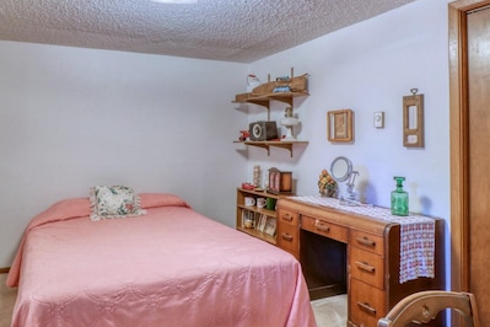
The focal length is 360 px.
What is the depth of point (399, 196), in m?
2.41
